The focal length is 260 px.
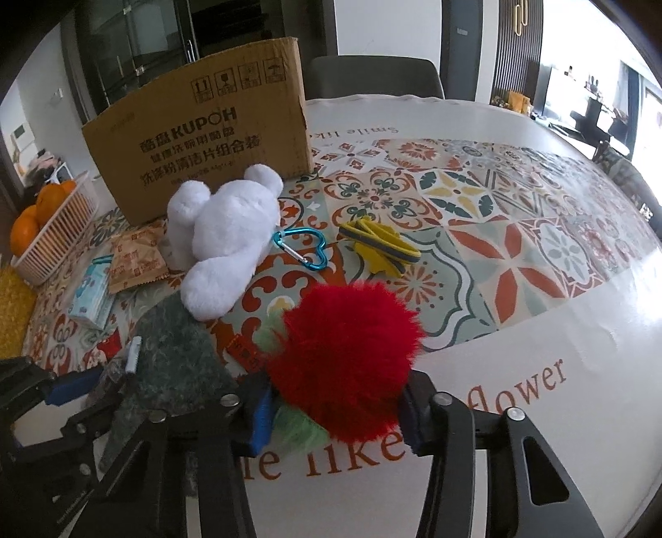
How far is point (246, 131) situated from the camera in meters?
0.196

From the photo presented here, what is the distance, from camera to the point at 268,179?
0.200 metres

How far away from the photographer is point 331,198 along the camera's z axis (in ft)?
0.764

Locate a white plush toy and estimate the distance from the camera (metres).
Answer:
(224, 240), 0.148 metres

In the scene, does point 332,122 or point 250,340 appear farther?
point 332,122

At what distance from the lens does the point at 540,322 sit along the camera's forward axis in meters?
0.143

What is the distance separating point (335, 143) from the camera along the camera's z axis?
12.22 inches

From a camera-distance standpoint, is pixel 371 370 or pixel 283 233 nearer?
pixel 371 370

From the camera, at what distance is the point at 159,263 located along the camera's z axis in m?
0.182

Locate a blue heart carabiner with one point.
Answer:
(302, 248)

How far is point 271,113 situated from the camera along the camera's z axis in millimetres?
188

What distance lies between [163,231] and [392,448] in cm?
28.4

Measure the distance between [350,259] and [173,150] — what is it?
0.660 ft

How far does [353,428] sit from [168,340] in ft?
0.378

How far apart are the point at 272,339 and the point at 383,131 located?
0.361 meters

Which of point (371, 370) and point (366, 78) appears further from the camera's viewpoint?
point (366, 78)

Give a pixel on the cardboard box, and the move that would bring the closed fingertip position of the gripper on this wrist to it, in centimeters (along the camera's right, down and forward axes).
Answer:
[199,133], offset (-12.7, -17.8, 5.2)

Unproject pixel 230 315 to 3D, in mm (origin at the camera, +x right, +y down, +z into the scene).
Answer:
(-72, 21, 165)

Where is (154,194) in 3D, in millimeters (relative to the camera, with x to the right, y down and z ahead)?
(-198, -99, 215)

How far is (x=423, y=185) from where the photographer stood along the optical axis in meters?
0.240
